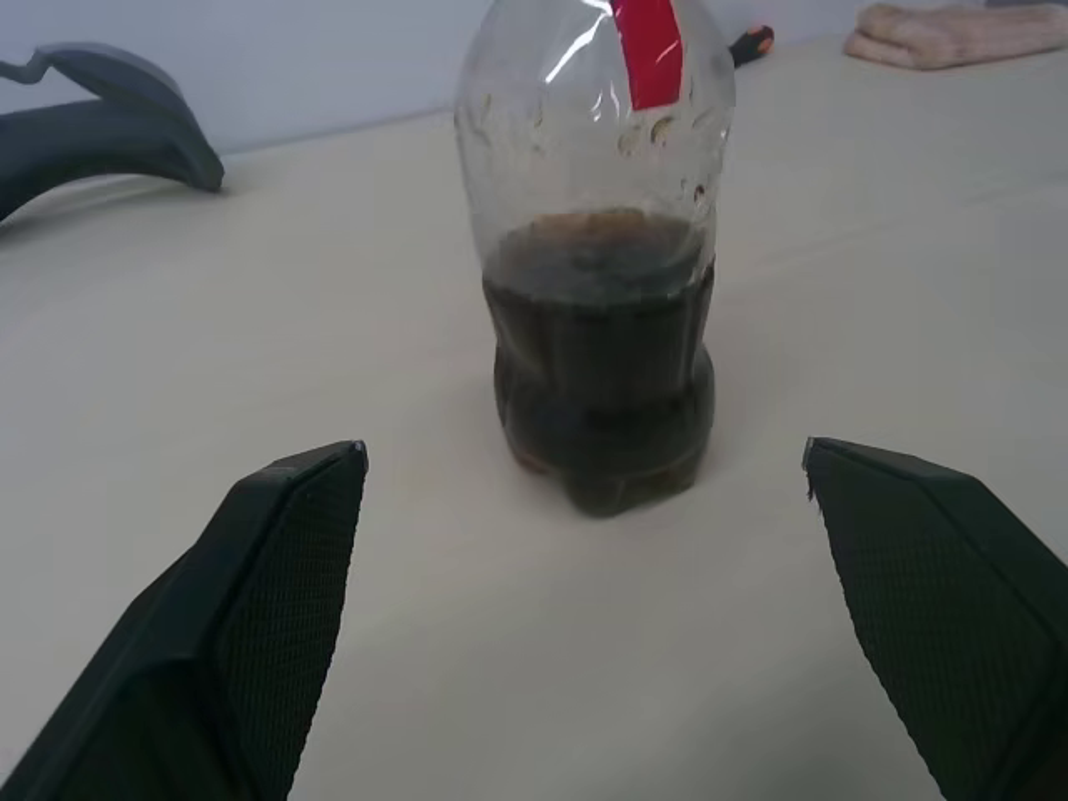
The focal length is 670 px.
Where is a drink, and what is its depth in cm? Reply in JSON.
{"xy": [601, 376], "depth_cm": 16.2}
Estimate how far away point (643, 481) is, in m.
0.184
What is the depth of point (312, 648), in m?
0.078
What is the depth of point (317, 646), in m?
0.079
